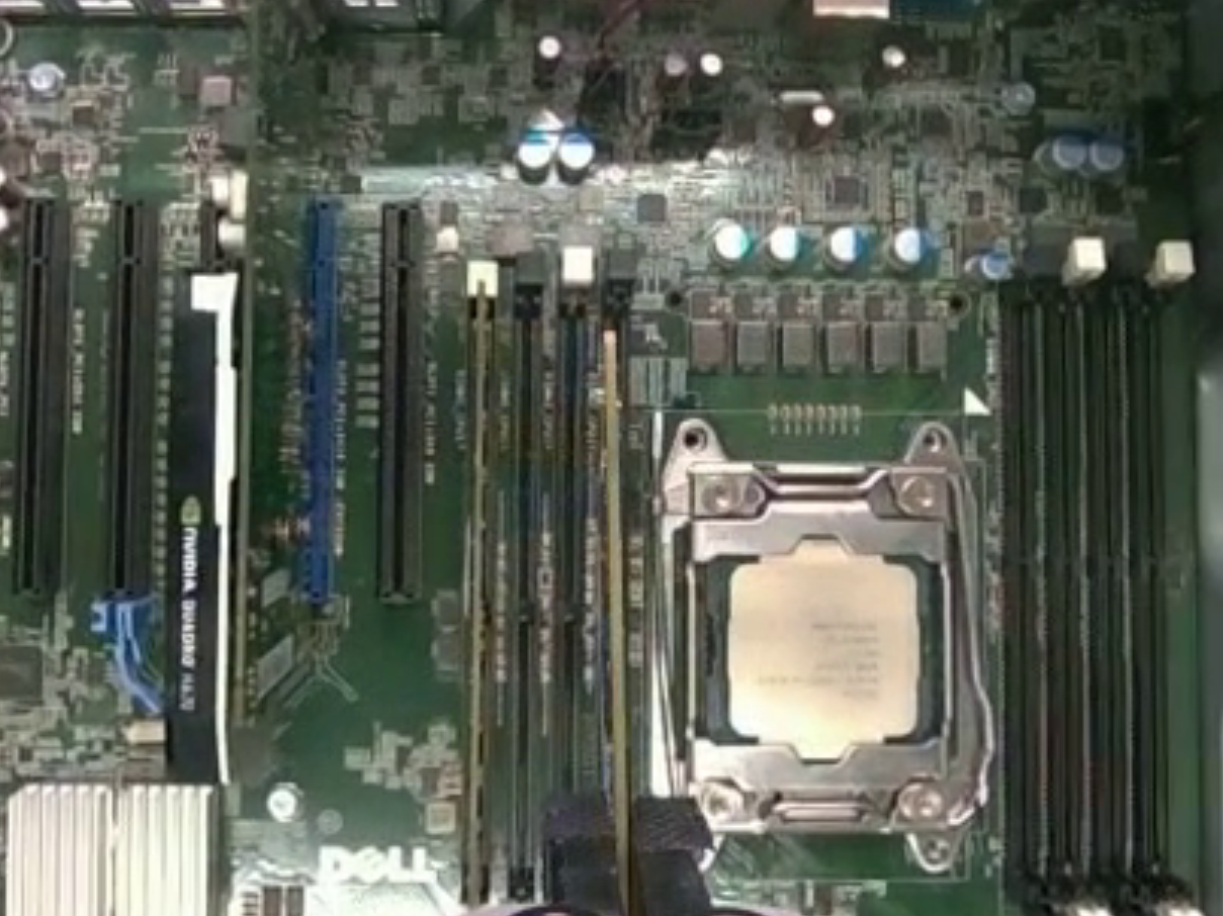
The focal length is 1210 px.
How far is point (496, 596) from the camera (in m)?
0.273
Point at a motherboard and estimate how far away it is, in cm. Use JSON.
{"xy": [386, 453], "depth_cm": 27.1}
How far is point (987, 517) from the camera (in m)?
0.279
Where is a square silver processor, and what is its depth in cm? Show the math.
Pixel: (820, 702)
Edge pixels: (818, 829), (828, 465)
Apparent span = sqrt((828 - 818)^2 + (829 - 465)^2) = 364 px
Real span: about 8.2 cm
Distance = focal length * real span / apparent span = 1210 * 8.2 / 364 = 27.3 cm
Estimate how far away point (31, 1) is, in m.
0.268
